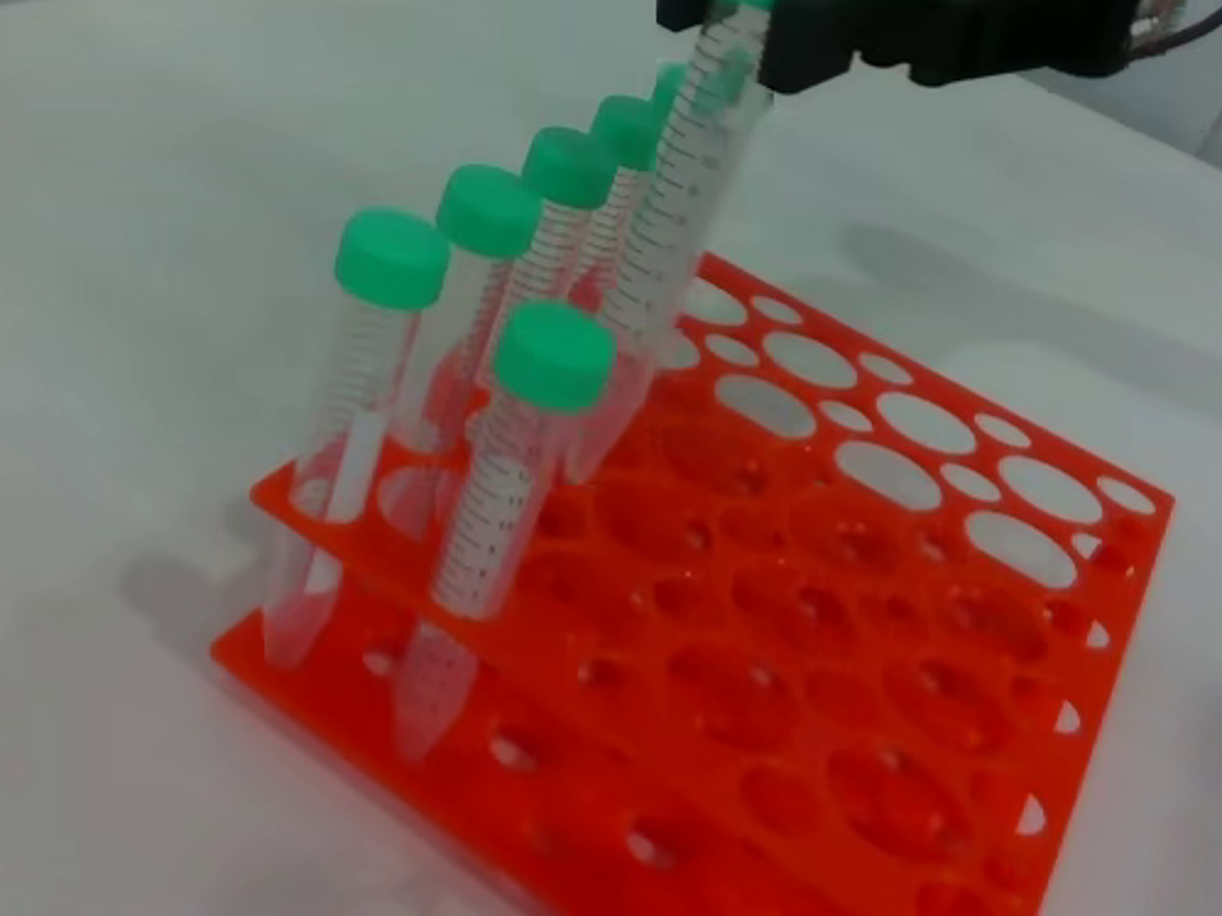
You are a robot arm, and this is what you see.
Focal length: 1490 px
Prompt: When the test tube rack @ (682, 645) is moved to the green cap @ (557, 351), is the motion up or down in the image?
(a) up
(b) down
Response: (a)

Prompt: Is the green cap @ (557, 351) wider than what fits between fingers that open to 9 mm?
(a) Yes
(b) No
Response: (a)

